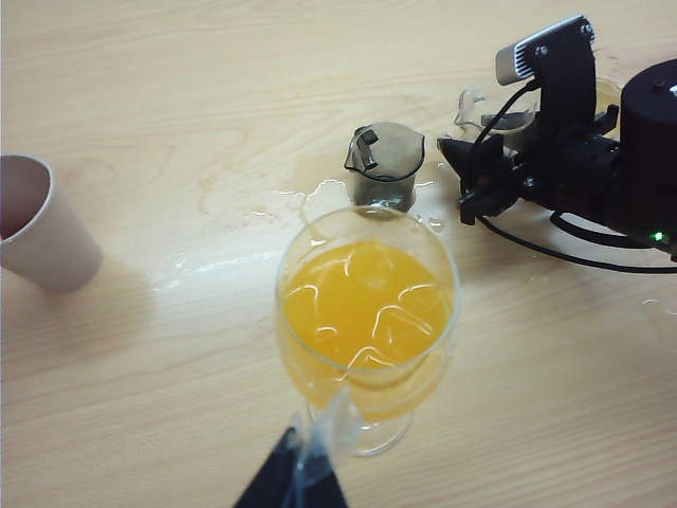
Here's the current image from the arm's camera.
What's the approach distance from the fingertips to the cup at (48,248) in centimetres? Roughly is fine. Format: JSON
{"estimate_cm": 23}
what sideways move puts the gripper in line with the cup at (48,248) in centimetres? Roughly is fine. Format: JSON Positive means left.
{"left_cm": 20}
